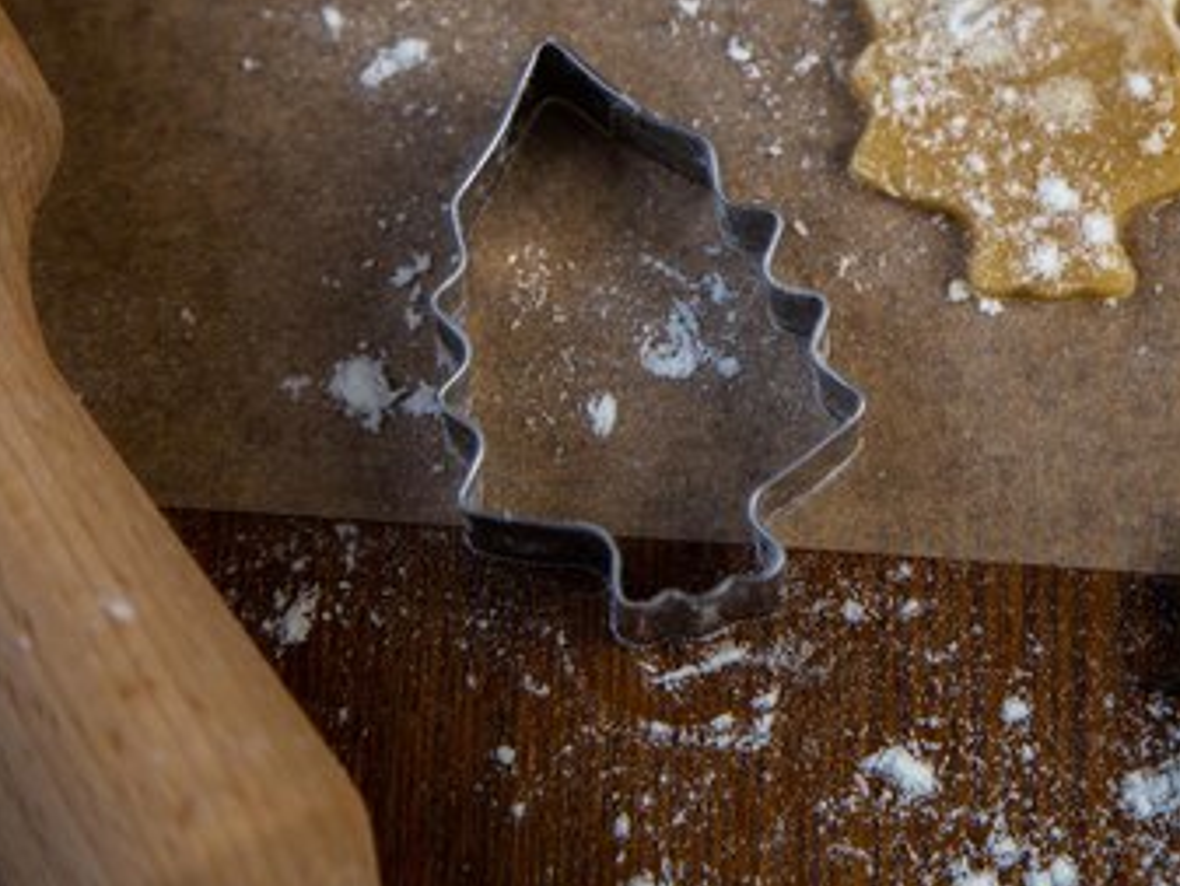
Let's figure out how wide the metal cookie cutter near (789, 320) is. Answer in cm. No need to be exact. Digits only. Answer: 4
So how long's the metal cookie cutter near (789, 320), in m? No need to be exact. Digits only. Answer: 0.07
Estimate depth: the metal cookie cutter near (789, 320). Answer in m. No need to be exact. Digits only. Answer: 0.37
